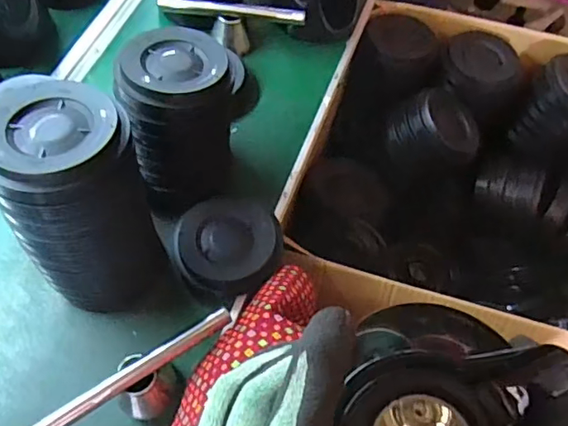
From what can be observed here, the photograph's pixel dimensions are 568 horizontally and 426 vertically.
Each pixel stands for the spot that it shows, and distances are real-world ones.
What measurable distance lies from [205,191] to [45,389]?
272mm

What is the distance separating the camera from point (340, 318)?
0.20 meters

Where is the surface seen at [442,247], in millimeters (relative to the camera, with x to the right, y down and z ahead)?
(263, 58, 921)

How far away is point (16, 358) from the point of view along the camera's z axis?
1.865 ft

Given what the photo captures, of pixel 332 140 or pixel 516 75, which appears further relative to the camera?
pixel 332 140

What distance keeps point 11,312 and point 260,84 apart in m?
0.43

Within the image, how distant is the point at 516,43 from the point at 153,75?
0.63 meters

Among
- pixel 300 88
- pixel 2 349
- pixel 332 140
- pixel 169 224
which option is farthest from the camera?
pixel 332 140

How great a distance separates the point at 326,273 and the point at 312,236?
0.14 meters

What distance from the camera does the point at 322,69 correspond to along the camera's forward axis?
2.584 ft

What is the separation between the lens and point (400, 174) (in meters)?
0.86

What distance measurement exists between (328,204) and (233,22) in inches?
11.40

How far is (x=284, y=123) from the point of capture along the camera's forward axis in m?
0.73

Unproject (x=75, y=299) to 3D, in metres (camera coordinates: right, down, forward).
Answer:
(-0.225, 0.094, 0.588)

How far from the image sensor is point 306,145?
71.4 centimetres

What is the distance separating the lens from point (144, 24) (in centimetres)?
80.7

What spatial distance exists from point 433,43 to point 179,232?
50.4cm

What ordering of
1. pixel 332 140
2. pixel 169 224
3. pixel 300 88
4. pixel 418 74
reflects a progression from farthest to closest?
pixel 332 140 > pixel 418 74 > pixel 300 88 > pixel 169 224

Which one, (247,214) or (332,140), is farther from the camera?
(332,140)

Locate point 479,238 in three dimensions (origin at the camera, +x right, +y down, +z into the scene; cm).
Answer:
(31.2, 4.1, 89.1)

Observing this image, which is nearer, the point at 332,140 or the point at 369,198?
the point at 369,198

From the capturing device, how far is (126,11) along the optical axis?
84.0 centimetres

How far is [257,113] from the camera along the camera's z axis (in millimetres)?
743
